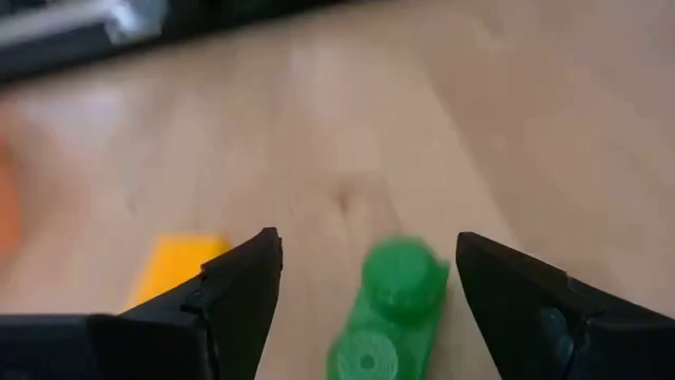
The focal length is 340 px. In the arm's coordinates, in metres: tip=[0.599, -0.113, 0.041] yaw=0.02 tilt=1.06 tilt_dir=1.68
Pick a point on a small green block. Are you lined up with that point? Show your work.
Small green block: pixel (389, 312)
Spot straight below the gripper: (374, 266)
Error right in the picture: about 0.004 m
Error up in the picture: about -0.014 m
Picture right, in the arm's axes = (cos(yaw), sin(yaw)) = (cos(0.02), sin(0.02)) = (1.000, 0.020)
Picture up, in the arm's axes = (-sin(yaw), cos(yaw)) = (-0.020, 1.000)
Move = error right * picture right + error up * picture up = 0.004 * (1.000, 0.020) + (-0.014) * (-0.020, 1.000) = (0.004, -0.014) m
New position = tip + move = (0.599, -0.113) + (0.004, -0.014) = (0.603, -0.127) m
Length of the move = sqrt(0.004^2 + (-0.014)^2) = 0.015 m
Lined up (within 0.02 m)? 0.015 < 0.02, so yes
